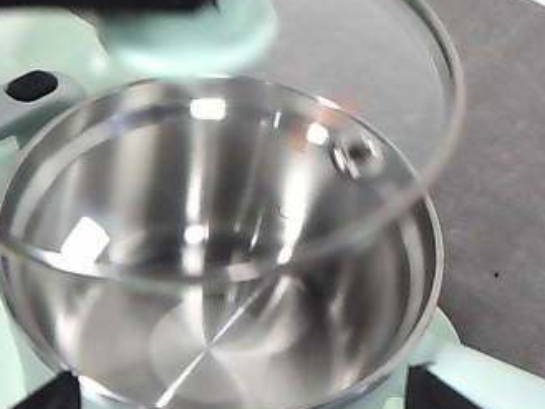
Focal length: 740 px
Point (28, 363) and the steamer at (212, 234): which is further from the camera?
the steamer at (212, 234)
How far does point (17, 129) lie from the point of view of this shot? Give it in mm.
311mm
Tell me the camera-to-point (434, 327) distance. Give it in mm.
308mm
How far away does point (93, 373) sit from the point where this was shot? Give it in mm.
288mm
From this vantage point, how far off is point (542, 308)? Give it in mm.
431mm
